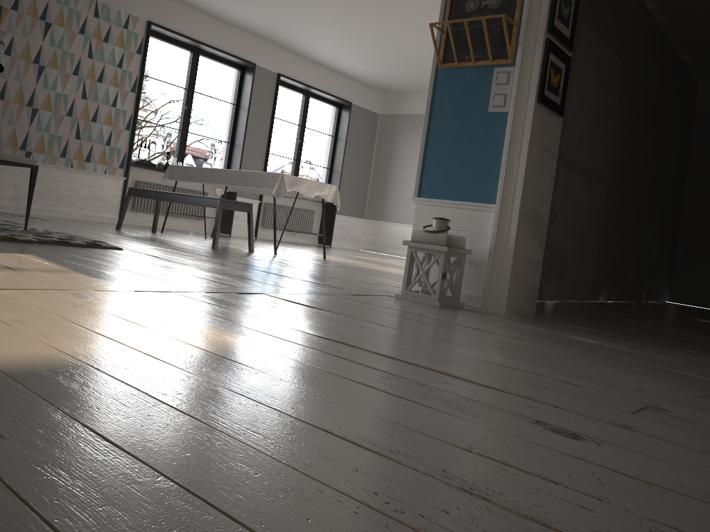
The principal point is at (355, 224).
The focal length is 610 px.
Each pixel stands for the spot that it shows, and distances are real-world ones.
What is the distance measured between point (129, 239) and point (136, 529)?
4789mm

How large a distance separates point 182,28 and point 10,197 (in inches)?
123

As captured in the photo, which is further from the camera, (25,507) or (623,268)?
(623,268)

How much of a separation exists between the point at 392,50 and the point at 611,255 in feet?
14.5

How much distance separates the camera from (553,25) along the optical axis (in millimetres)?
3405

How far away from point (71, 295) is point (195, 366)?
0.87 meters

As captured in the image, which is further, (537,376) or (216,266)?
(216,266)

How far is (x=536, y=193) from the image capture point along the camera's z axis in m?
3.49

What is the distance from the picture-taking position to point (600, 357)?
7.55ft

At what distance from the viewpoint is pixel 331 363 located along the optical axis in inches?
60.0

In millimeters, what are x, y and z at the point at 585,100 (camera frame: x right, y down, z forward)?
(1928, -1033, 5131)

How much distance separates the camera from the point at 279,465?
0.84 metres

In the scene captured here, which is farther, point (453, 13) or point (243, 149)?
point (243, 149)

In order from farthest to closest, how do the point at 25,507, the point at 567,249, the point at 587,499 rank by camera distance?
the point at 567,249
the point at 587,499
the point at 25,507

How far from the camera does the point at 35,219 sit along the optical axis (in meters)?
5.96

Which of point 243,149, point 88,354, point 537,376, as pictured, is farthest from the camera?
point 243,149

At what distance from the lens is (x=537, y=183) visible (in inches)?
137

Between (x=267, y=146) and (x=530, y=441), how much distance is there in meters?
8.81

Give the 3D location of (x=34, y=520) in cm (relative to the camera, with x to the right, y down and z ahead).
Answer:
(-32, 30, 61)

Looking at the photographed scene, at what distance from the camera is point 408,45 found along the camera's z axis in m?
8.51

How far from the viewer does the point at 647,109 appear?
21.5 feet

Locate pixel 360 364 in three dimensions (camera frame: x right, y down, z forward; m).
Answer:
(0.02, 0.36, 1.56)

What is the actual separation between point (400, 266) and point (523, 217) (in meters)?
4.00
